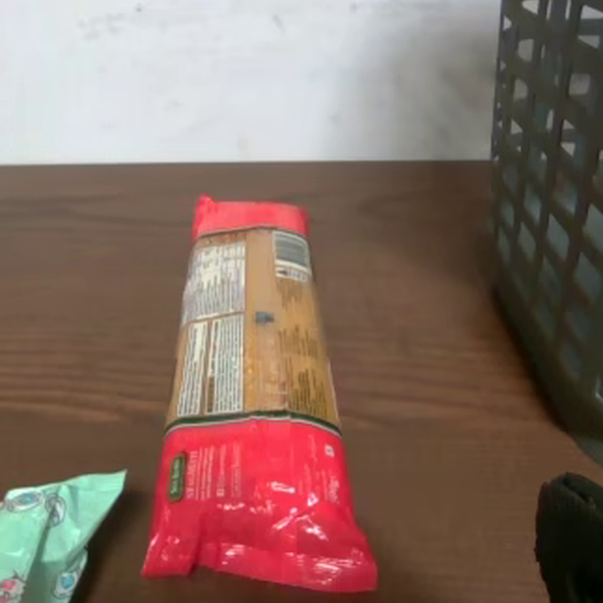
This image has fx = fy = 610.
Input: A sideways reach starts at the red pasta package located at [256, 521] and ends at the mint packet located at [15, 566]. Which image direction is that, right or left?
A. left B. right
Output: A.
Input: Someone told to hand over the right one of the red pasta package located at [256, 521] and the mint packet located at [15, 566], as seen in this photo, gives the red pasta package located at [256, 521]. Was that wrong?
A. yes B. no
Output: B.
